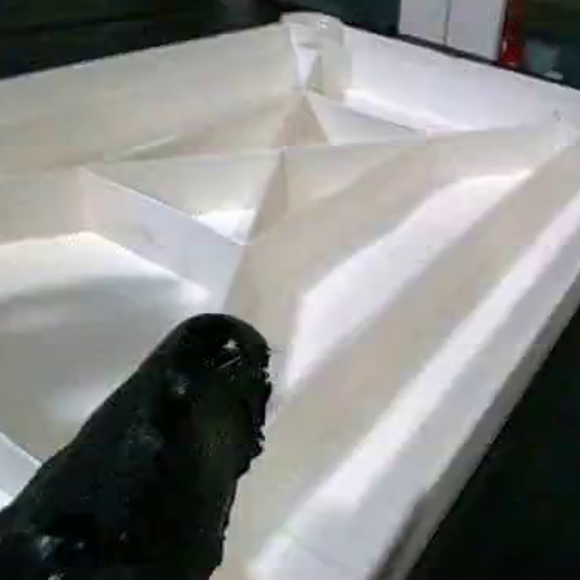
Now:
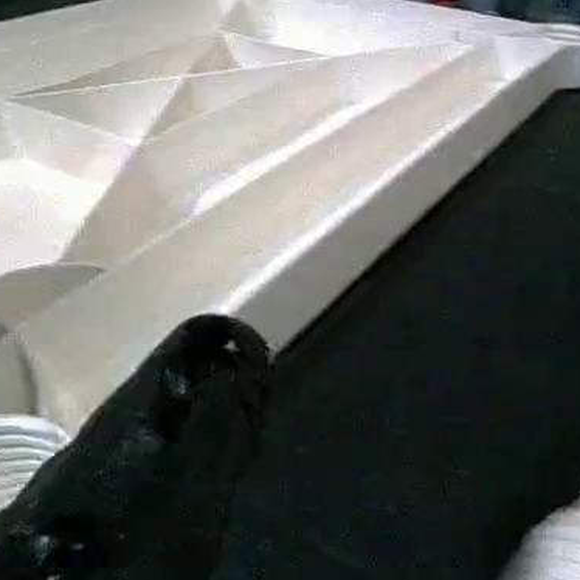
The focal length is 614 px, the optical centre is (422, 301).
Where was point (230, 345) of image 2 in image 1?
on the gripper
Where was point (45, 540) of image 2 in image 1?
on the gripper
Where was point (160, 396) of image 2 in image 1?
on the gripper
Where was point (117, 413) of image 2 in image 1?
on the gripper
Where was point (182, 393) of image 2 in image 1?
on the gripper
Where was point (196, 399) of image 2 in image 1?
on the gripper
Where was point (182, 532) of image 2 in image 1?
on the gripper
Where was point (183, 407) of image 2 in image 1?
on the gripper
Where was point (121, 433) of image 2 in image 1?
on the gripper
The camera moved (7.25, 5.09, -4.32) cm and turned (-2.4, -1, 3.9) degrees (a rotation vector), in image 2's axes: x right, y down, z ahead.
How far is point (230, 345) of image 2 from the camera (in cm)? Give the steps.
In image 1: it moves with the camera, so can't triangulate
Depth by eye ≈ 8.6 cm
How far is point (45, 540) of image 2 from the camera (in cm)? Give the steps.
In image 1: it moves with the camera, so can't triangulate
Depth by eye ≈ 5.5 cm
